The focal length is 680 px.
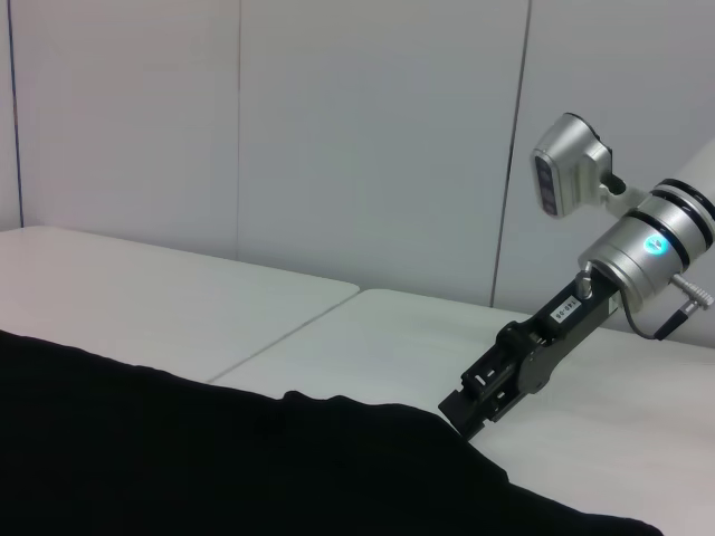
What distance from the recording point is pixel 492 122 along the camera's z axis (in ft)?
2.702

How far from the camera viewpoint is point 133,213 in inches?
41.30

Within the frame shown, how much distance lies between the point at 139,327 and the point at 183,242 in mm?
341

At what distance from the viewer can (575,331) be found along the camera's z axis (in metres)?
0.493

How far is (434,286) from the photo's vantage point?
2.939 feet

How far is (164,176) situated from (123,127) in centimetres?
9.5

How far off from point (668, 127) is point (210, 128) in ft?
1.926

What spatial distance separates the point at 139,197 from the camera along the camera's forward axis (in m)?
1.037

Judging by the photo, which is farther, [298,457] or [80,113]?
[80,113]

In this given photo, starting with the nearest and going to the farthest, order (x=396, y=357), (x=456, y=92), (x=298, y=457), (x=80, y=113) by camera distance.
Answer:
(x=298, y=457)
(x=396, y=357)
(x=456, y=92)
(x=80, y=113)

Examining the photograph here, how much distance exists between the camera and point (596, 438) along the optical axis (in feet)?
1.764

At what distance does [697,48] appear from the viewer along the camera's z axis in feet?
2.388

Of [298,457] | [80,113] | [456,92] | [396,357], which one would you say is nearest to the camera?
[298,457]

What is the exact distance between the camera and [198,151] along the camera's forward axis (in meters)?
0.980

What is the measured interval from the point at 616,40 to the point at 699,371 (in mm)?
365

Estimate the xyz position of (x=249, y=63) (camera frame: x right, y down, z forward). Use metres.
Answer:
(-0.135, -0.281, 0.920)

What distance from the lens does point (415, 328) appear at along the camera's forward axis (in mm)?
760

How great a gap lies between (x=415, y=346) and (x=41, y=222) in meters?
0.716

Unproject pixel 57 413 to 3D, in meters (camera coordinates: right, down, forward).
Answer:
(-0.215, 0.105, 0.506)

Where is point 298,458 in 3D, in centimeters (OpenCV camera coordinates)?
(-3.4, 12.5, 45.5)

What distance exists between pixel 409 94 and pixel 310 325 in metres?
0.323

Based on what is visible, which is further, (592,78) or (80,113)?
(80,113)

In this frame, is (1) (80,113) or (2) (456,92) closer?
(2) (456,92)
